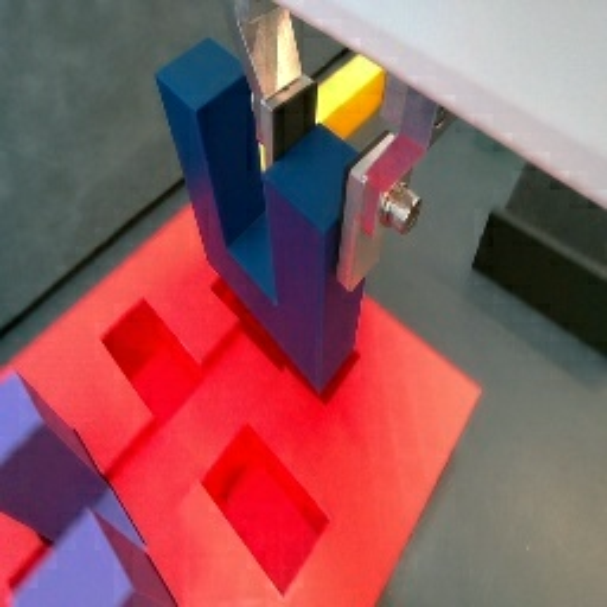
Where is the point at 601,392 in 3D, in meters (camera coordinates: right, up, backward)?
(0.218, -0.046, -0.263)

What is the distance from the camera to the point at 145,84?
0.373 m

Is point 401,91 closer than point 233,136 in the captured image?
Yes

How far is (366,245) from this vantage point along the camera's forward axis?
13.0 cm

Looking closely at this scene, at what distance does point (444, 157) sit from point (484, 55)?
0.371 metres

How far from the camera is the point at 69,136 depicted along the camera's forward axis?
1.109ft

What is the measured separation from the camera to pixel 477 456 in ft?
0.808

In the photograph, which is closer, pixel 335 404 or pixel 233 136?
pixel 233 136

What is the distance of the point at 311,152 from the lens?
138mm

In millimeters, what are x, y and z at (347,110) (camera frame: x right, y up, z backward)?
(55, 160, -402)

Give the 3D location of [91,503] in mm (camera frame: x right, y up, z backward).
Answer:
(-110, -80, -198)

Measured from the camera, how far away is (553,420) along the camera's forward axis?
25.5cm

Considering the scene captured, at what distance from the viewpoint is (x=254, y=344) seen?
243mm

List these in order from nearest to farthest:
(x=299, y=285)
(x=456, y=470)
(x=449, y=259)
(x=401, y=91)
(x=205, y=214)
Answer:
(x=401, y=91) < (x=299, y=285) < (x=205, y=214) < (x=456, y=470) < (x=449, y=259)

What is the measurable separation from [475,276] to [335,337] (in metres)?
0.200

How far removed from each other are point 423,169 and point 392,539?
11.85 inches

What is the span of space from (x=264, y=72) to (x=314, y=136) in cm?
2.7

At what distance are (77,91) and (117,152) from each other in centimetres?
5.1

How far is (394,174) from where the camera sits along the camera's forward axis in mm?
109

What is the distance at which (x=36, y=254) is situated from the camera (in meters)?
0.324

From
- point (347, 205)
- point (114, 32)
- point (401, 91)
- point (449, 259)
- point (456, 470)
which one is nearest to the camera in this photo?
point (401, 91)

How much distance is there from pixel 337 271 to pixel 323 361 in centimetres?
5.0
